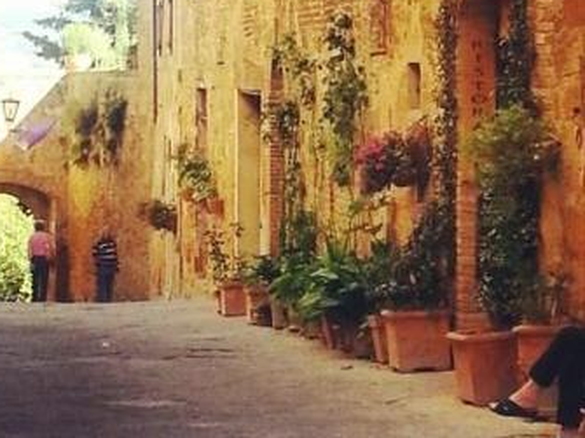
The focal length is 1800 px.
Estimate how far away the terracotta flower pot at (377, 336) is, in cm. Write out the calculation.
Opposite edges: (375, 313), (382, 365)
Actual size: about 38.7 cm
Size in the image = sqrt((382 - 375)^2 + (365 - 313)^2) = 52 px
Depth = focal length * actual size / size in the image = 1800 * 38.7 / 52 = 1339.6 cm
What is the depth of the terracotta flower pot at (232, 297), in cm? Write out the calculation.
Opposite edges: (232, 281), (232, 317)
Actual size: about 39.0 cm
Size in the image = 317 - 281 = 36 px
Depth = focal length * actual size / size in the image = 1800 * 39.0 / 36 = 1950.0 cm
